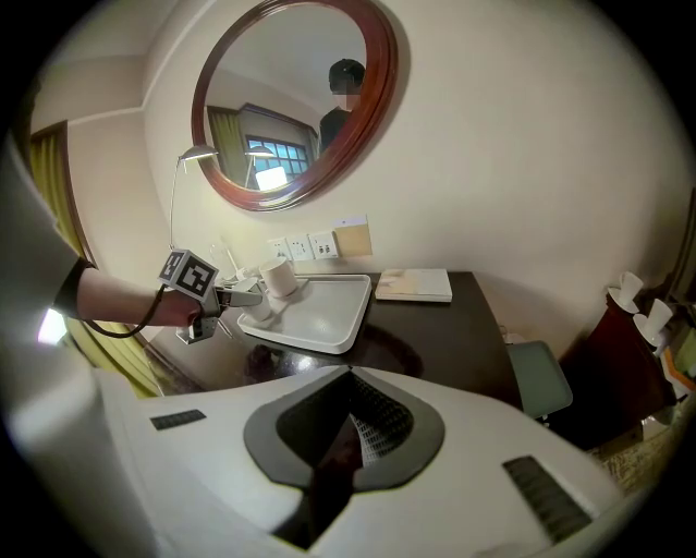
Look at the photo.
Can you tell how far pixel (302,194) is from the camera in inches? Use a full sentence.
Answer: The distance between the camera and pixel (302,194) comes out to 16.9 inches.
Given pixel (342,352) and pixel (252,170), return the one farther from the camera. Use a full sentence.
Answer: Measured from the camera, the farther of pixel (342,352) and pixel (252,170) is pixel (252,170).
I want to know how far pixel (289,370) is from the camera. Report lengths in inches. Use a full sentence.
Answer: The z-distance from the camera to pixel (289,370) is 10.6 inches.
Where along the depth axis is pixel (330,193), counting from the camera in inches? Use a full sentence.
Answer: In camera coordinates, pixel (330,193) has a depth of 16.8 inches.
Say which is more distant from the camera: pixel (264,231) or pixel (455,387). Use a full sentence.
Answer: Of pixel (264,231) and pixel (455,387), the one sitting further away is pixel (264,231).
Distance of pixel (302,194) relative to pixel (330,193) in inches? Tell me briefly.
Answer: Straight-line distance, pixel (330,193) to pixel (302,194): 3.2 inches.
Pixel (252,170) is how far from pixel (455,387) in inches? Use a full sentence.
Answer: Pixel (455,387) and pixel (252,170) are 29.2 inches apart.
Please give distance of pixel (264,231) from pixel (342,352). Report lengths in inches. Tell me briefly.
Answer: Straight-line distance, pixel (264,231) to pixel (342,352): 20.8 inches.
